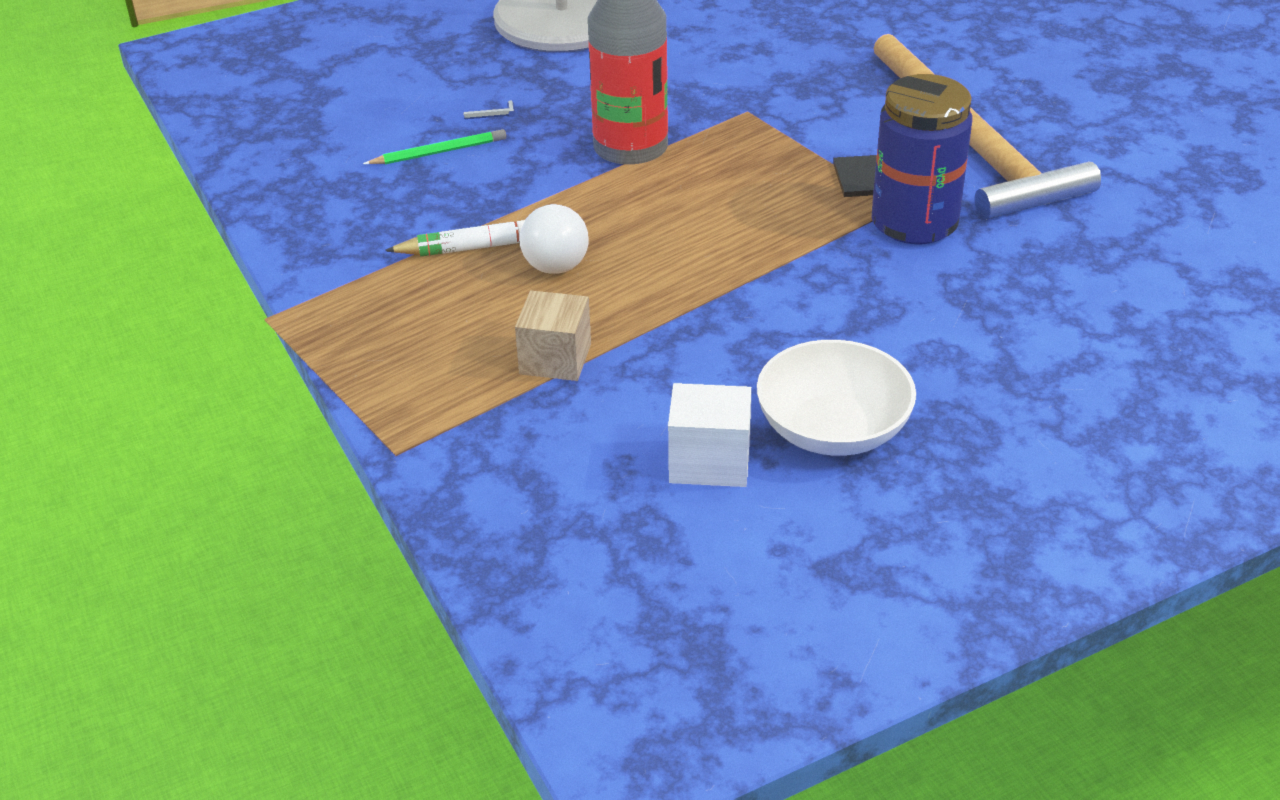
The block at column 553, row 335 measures 0.06 meters across.
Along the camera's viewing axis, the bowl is 1.20 meters out.
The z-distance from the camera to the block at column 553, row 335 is 1.20 meters.
